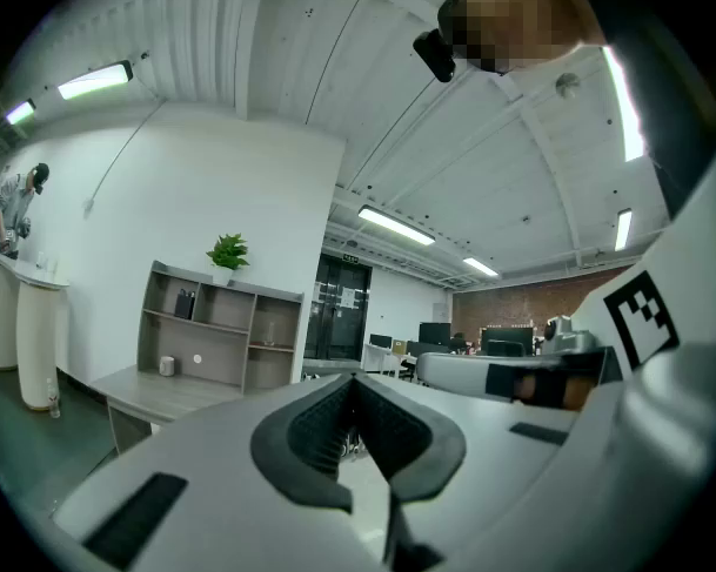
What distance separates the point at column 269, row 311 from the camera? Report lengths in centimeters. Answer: ~97.9 centimeters
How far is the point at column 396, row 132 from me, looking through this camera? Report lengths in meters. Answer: ~1.331 meters
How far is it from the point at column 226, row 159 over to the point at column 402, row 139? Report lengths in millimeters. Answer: ~1531 millimeters
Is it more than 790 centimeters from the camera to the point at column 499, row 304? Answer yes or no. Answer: No
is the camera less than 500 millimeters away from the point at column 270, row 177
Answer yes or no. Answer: No
